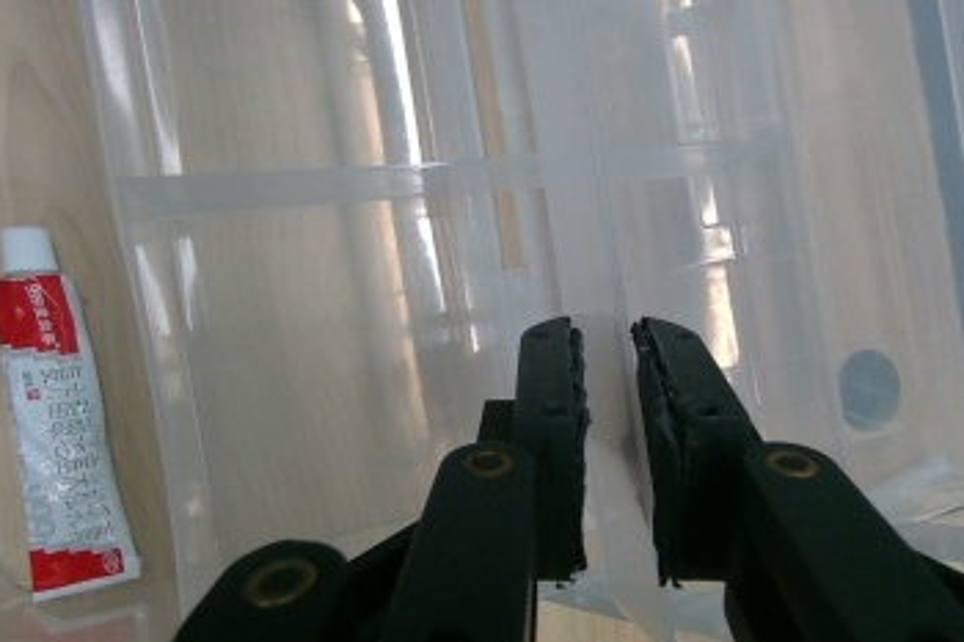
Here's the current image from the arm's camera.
Input: Can u tell how long the red-and-white tube @ column 48, row 414 is
Measure in mm.
Output: I make the red-and-white tube @ column 48, row 414 about 135 mm.
Input: how far away is the red-and-white tube @ column 48, row 414 from the camera in this shot
Measure in mm.
Output: I'd estimate 214 mm.
